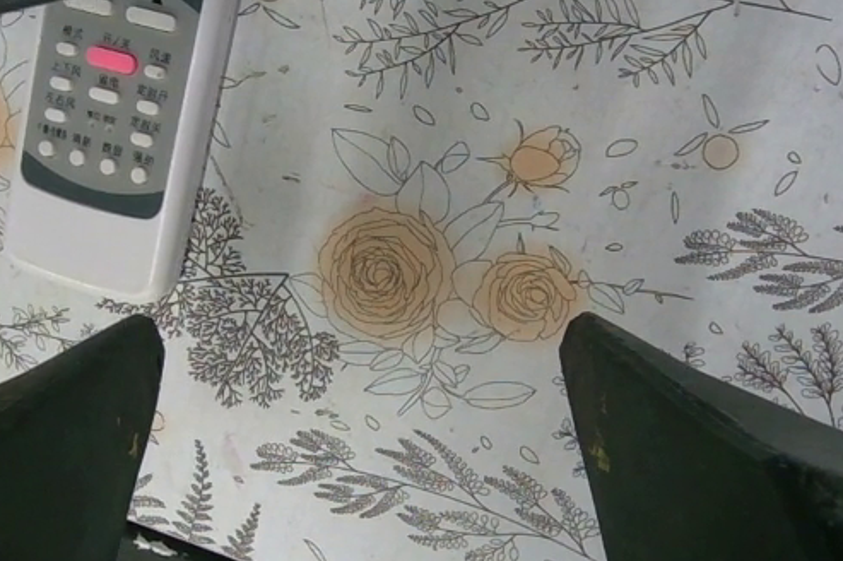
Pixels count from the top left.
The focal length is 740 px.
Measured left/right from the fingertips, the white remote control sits 6 cm to the left.
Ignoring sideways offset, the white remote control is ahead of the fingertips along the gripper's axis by 9 cm.
